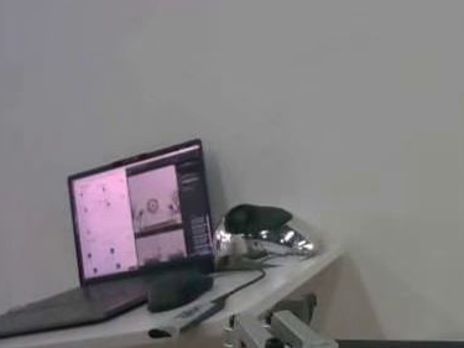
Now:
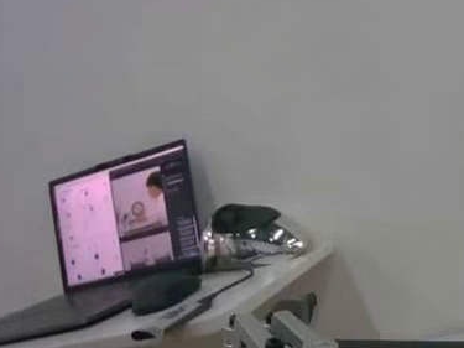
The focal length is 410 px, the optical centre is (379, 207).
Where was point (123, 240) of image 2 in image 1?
[138, 236]
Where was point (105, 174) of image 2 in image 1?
[122, 170]
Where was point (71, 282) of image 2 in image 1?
[87, 276]
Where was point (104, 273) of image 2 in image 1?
[119, 267]
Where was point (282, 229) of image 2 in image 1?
[293, 231]
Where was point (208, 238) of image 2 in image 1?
[220, 237]
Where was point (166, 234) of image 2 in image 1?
[179, 232]
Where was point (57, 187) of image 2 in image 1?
[76, 182]
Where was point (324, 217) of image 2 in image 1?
[335, 220]
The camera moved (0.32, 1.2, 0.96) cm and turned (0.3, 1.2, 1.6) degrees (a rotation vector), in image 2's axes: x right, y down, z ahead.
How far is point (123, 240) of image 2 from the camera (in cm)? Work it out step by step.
In image 1: (138, 236)
Lens distortion: small
With the camera's turn undone = (138, 236) rotated by (-0.3, -1.2, -1.6) degrees = (127, 245)
Disparity in y = 245 - 240 = 5 px, too small to triangulate
Depth ≈ 85.6 cm
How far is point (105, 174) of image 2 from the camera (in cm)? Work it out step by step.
In image 1: (122, 170)
Lens distortion: small
With the camera's turn undone = (122, 170) rotated by (-0.3, -1.2, -1.6) degrees = (109, 179)
Disparity in y = 179 - 174 = 5 px, too small to triangulate
Depth ≈ 88.4 cm
